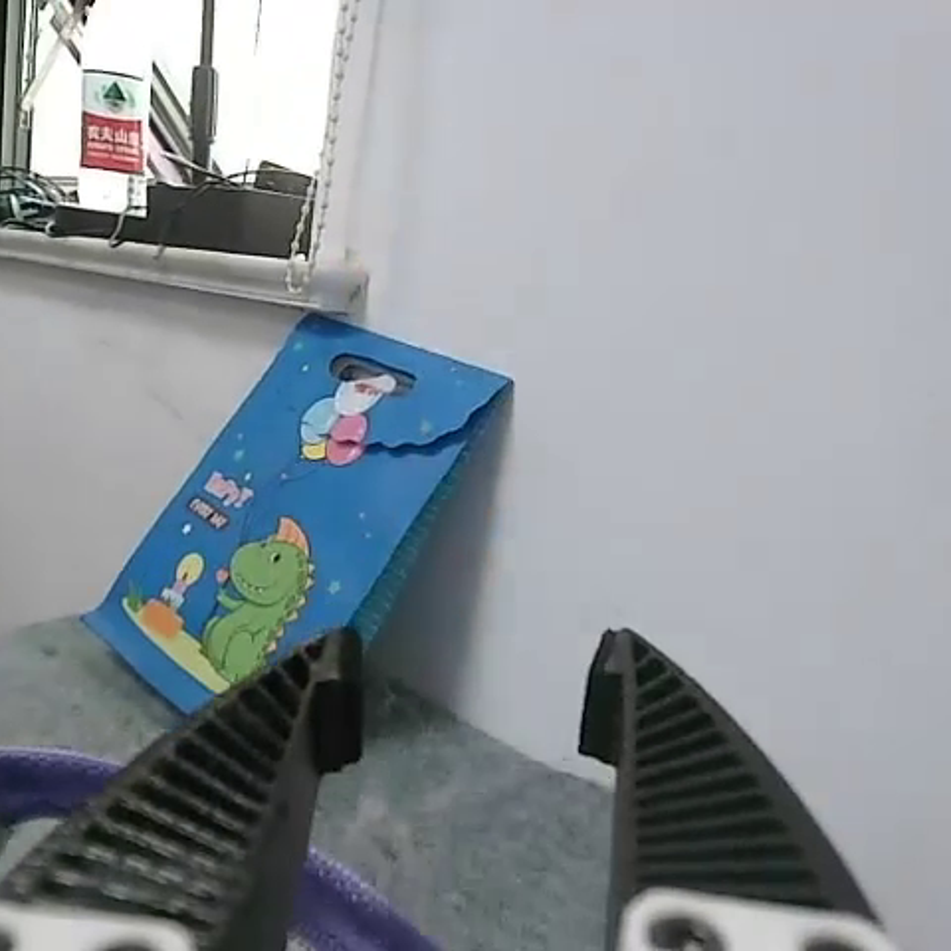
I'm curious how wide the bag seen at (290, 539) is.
Approx. 25.6 cm.
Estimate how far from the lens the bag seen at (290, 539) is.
Approx. 53.9 cm.
